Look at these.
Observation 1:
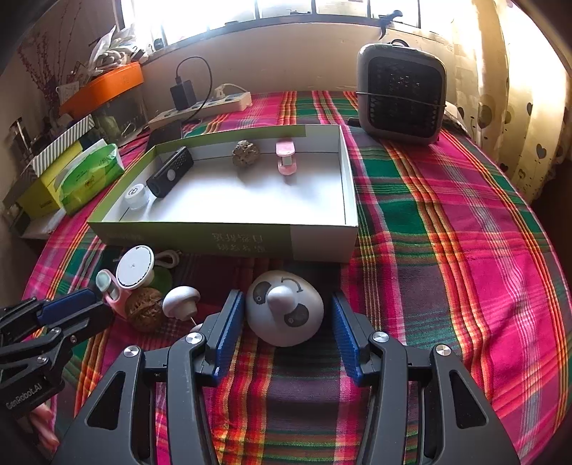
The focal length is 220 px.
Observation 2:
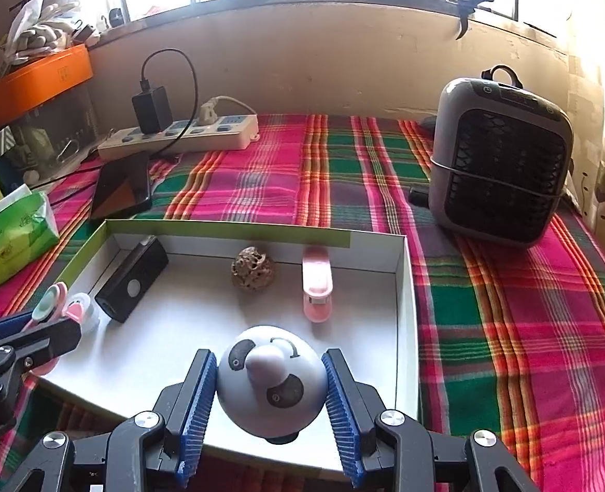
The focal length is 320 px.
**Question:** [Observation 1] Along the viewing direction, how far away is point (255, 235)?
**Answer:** about 0.130 meters

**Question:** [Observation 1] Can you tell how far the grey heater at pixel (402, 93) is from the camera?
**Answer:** about 0.192 meters

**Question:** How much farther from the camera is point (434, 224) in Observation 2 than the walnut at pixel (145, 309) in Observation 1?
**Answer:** 0.159 meters

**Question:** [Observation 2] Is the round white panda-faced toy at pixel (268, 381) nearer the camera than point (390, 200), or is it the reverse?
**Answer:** the round white panda-faced toy at pixel (268, 381)

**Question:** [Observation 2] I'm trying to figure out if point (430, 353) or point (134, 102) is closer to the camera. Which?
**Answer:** point (430, 353)

